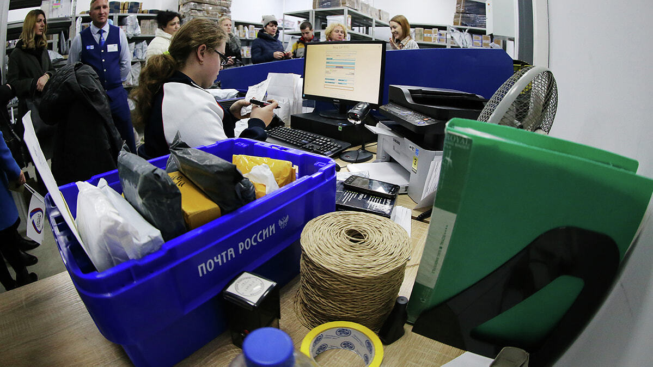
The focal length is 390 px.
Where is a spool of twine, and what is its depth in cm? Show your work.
Position in the image: (351, 269)
Edge pixels: (310, 328), (384, 218)
Apparent size = √((384 − 310)² + (328 − 218)²) = 133 px
Actual size ≈ 24.5 cm
Distance = focal length × actual size ÷ apparent size = 390 × 24.5 ÷ 133 = 71.8 cm
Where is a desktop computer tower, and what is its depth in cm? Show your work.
Position in the image: (334, 128)
Edge pixels: (290, 118), (376, 136)
Apparent size = √((376 − 290)² + (136 − 118)²) = 88 px
Actual size ≈ 36.3 cm
Distance = focal length × actual size ÷ apparent size = 390 × 36.3 ÷ 88 = 160.9 cm
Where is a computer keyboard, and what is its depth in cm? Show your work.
Position in the image: (307, 141)
Edge pixels: (268, 133), (348, 147)
Apparent size = √((348 − 268)² + (147 − 133)²) = 81 px
Actual size ≈ 32.1 cm
Distance = focal length × actual size ÷ apparent size = 390 × 32.1 ÷ 81 = 154.6 cm
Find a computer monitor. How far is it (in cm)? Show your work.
Position in the image: (344, 74)
Edge pixels: (304, 80), (384, 67)
Apparent size = √((384 − 304)² + (80 − 67)²) = 81 px
Actual size ≈ 34.9 cm
Distance = focal length × actual size ÷ apparent size = 390 × 34.9 ÷ 81 = 168.0 cm
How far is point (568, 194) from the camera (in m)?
0.551
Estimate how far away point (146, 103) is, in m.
1.381
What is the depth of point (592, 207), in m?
0.557
